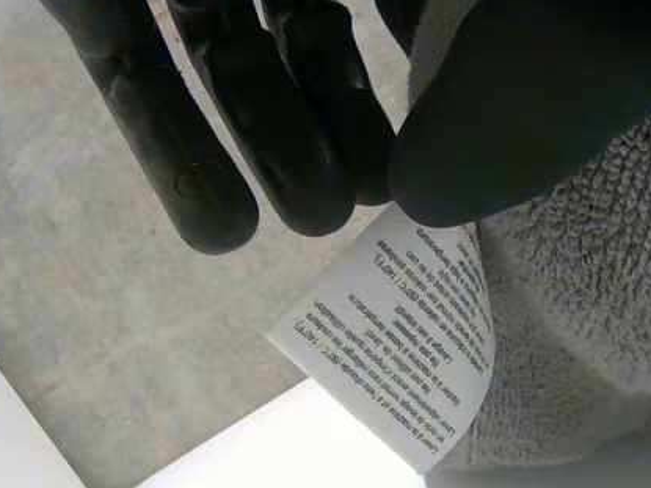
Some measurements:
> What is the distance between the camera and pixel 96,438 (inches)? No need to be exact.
About 26 inches.
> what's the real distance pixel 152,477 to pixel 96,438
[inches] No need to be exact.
About 3 inches.
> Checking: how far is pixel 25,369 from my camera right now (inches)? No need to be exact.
About 26 inches.
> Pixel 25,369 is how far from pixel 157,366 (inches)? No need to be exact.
About 5 inches.
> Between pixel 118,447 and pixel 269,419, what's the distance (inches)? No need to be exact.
About 7 inches.
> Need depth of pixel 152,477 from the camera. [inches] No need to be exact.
About 26 inches.
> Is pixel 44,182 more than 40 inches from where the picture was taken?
No.
